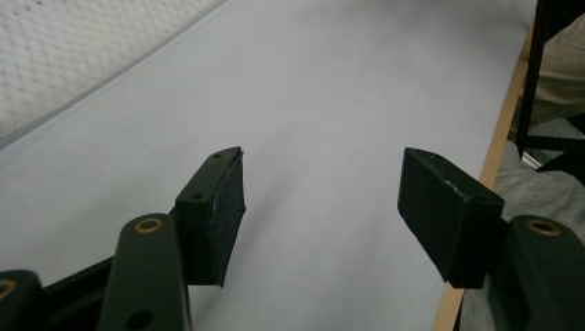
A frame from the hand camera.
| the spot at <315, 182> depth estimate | 6.6 inches |
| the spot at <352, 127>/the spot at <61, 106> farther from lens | the spot at <352, 127> |
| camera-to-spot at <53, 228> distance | 4.8 inches |
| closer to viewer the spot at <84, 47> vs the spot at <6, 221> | the spot at <6, 221> |
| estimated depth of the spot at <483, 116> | 9.2 inches |
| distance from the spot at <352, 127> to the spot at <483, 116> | 4.8 inches |
